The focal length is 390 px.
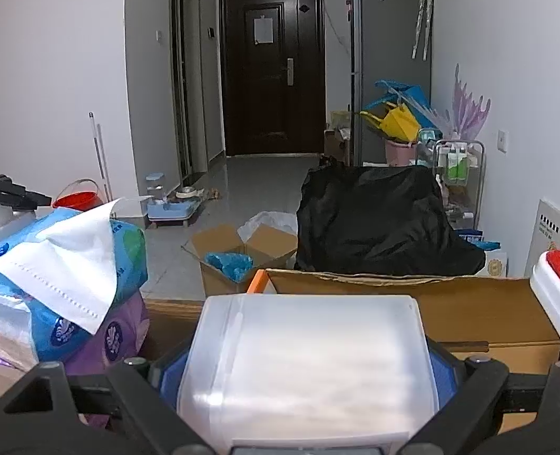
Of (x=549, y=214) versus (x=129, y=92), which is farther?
(x=129, y=92)

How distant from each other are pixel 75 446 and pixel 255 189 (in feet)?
10.808

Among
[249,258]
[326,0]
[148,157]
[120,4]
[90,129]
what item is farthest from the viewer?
[326,0]

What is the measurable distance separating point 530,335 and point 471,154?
156.6 cm

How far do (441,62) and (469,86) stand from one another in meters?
0.569

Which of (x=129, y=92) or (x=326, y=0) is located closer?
(x=129, y=92)

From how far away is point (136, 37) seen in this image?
7.617ft

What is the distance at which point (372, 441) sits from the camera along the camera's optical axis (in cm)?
9.2

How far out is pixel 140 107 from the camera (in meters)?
2.500

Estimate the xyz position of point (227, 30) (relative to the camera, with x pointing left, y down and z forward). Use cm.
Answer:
(62.9, -224.6, 408.3)

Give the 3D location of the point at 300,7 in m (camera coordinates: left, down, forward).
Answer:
(-0.190, -2.474, 3.934)

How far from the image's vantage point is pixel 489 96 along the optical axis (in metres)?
1.579

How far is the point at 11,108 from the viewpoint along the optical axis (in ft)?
7.558

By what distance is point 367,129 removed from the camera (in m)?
2.686

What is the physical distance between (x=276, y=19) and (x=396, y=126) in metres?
2.546

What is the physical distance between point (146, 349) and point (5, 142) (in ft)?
9.660

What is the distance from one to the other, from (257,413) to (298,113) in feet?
14.782

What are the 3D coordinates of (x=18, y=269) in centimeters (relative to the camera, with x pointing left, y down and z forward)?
(16.1, 2.4, 20.3)

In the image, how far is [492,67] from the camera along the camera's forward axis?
4.950ft

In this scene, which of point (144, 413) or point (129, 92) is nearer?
point (144, 413)

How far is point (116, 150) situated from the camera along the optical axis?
2.420 m

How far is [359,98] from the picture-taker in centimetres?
260.6

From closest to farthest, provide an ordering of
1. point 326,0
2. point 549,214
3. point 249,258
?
point 549,214, point 249,258, point 326,0
